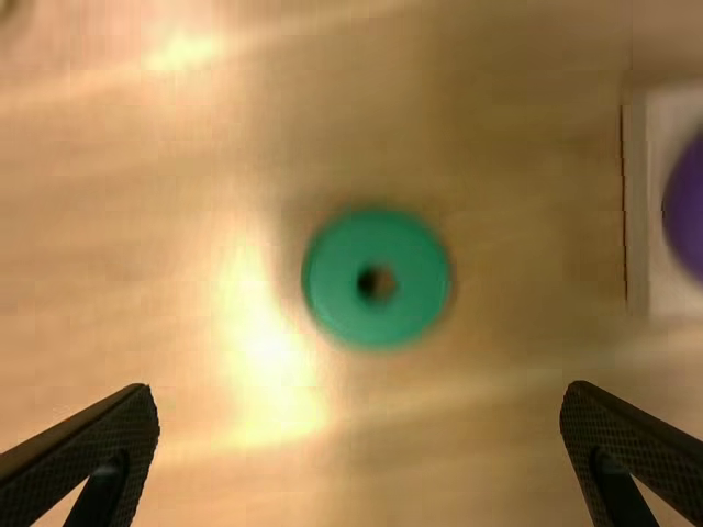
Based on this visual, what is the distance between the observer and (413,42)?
0.163 meters

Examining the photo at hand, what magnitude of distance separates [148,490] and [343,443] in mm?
95

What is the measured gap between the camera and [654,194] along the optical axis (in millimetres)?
155

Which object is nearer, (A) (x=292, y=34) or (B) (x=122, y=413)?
(B) (x=122, y=413)

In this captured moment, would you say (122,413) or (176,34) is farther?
(176,34)

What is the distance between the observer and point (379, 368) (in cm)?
18.8

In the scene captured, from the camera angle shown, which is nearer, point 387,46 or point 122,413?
point 122,413

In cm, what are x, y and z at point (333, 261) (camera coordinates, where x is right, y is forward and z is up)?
(-0.8, 16.0, 0.0)

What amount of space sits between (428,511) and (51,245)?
0.206 meters

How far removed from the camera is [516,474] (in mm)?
198

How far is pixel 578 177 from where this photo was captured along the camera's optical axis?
17.2 centimetres

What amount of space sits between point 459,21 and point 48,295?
0.664ft

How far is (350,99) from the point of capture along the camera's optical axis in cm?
16.7

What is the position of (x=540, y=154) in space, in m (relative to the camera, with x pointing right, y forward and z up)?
(0.074, 0.171, 0.043)

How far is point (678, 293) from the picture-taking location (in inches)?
6.34

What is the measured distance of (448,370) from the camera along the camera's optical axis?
0.618 ft

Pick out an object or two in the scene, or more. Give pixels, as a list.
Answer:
- dark green ring (331,281)

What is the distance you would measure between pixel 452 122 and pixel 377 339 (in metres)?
0.090
